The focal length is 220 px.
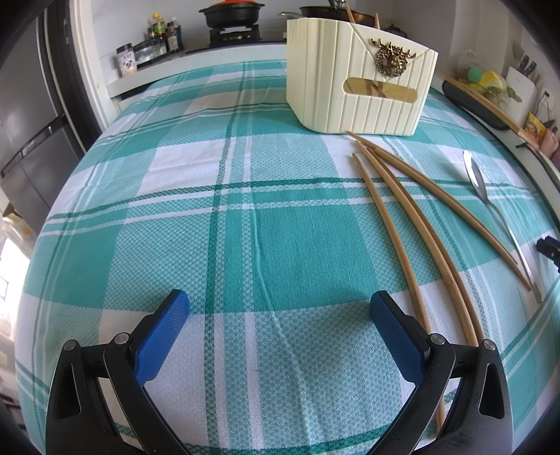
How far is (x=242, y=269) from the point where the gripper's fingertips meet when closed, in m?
0.025

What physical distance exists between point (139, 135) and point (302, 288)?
287mm

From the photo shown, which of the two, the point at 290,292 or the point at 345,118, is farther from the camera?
the point at 345,118

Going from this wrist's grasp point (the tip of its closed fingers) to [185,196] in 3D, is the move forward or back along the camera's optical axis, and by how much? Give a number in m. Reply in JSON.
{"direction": "forward", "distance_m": 0.027}

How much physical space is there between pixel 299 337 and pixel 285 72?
502mm

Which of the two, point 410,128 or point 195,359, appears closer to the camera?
point 195,359

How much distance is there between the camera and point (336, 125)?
20.3 cm

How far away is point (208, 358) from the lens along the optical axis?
0.302ft

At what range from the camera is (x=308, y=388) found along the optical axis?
8.4 cm

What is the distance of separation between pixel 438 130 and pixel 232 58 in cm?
52.5

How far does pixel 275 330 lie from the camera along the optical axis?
10.2 cm

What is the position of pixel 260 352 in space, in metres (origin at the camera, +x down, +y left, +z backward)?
(0.060, 0.009, -0.095)

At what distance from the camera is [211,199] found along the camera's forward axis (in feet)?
0.509

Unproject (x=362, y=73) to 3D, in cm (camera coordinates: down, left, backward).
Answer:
(-15.1, -8.1, -15.4)

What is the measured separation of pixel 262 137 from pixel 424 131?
24.4 centimetres

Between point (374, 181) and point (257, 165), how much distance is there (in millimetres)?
101

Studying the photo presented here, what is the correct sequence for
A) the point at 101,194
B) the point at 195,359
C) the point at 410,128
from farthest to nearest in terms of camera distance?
the point at 410,128 → the point at 101,194 → the point at 195,359

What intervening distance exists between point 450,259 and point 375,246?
60 mm

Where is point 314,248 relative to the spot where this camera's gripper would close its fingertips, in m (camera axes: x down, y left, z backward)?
(-0.024, -0.022, 0.000)

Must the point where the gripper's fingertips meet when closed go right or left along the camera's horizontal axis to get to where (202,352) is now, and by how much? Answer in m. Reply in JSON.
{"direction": "left", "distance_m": 0.038}

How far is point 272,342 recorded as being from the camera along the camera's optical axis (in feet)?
0.323

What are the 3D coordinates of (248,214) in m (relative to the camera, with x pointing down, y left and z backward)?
(-0.012, 0.020, -0.146)

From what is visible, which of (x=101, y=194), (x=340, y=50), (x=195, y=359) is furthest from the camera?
(x=101, y=194)

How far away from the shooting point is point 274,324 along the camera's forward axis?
10.4cm

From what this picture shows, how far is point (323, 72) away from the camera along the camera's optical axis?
0.157 m

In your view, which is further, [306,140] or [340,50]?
[306,140]

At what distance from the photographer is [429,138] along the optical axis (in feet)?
0.755
